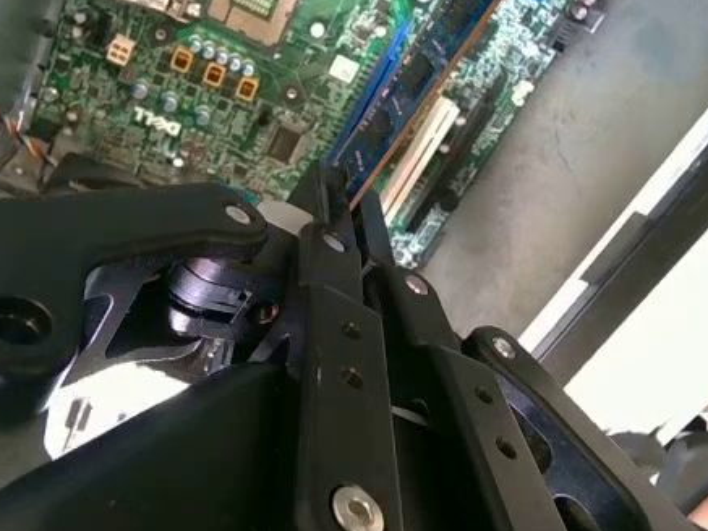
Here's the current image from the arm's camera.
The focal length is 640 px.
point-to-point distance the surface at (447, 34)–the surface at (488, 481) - 107mm.
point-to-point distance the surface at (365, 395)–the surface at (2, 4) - 253mm.
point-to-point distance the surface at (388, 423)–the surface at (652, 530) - 40mm.
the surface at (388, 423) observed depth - 79mm.
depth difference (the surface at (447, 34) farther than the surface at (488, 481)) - 71mm.
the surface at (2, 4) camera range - 247mm.
